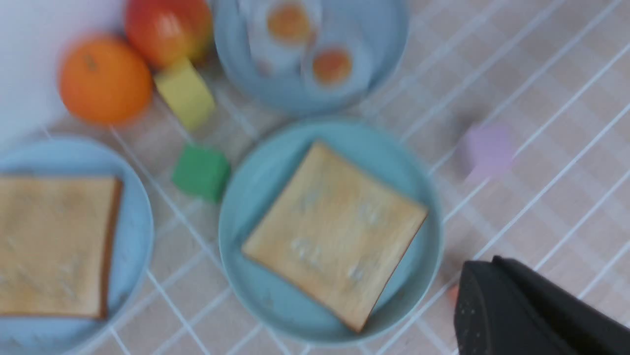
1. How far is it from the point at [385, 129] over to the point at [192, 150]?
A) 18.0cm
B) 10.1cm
A) 18.0cm
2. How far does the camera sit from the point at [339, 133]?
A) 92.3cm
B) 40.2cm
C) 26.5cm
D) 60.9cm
B) 40.2cm
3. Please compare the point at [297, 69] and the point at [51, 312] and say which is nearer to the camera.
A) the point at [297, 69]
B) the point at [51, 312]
B) the point at [51, 312]
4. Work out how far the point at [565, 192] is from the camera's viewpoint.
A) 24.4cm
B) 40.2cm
B) 40.2cm
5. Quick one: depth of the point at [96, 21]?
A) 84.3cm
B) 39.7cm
B) 39.7cm
